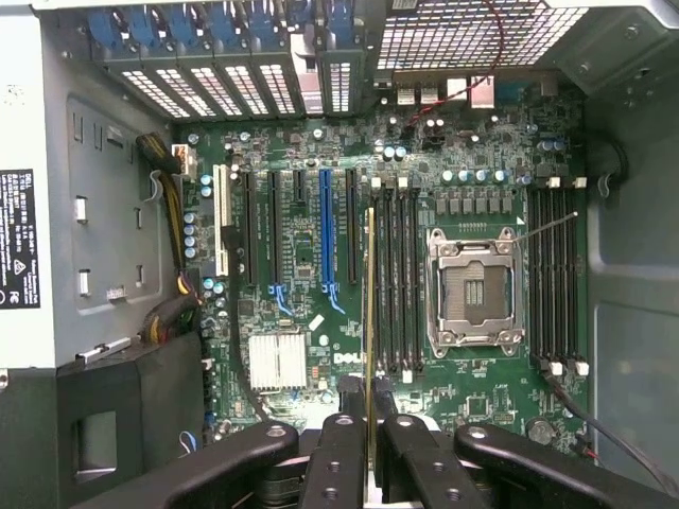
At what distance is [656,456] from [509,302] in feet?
0.434

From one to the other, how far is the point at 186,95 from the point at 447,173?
7.75 inches

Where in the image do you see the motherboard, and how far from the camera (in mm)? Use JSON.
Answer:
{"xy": [296, 265], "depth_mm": 336}

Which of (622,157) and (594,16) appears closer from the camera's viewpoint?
(594,16)

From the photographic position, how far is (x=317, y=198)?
1.096ft

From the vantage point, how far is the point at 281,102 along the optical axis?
0.299m

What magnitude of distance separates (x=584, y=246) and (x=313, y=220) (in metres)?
0.217

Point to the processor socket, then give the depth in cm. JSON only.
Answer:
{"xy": [474, 292], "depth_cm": 33.2}

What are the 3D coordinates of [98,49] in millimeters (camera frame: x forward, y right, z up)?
(227, -132, 116)

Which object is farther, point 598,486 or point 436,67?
point 436,67

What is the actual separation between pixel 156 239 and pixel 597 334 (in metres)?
0.345

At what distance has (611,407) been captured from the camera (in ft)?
1.014

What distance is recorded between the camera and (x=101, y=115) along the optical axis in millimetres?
237

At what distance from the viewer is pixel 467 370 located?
13.20 inches

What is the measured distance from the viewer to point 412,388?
33.6 cm

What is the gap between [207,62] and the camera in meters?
0.231

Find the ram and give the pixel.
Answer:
[369, 306]

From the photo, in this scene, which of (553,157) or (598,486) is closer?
(598,486)

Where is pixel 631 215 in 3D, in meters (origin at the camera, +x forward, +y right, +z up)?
(0.287, 0.204, 0.031)

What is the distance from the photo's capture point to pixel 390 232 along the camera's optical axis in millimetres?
332
